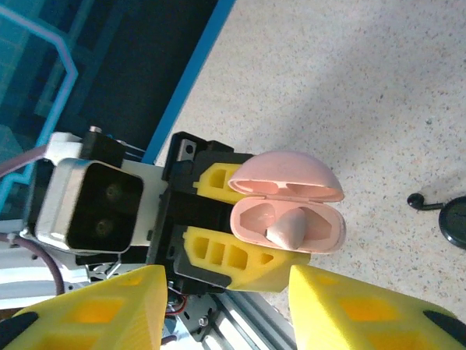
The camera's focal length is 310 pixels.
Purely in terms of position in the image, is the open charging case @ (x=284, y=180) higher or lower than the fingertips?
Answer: Higher
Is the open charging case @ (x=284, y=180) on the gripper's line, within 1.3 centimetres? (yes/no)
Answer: No
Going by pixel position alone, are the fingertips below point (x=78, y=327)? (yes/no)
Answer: No
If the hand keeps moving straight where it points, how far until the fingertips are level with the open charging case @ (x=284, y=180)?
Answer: 0.039 metres
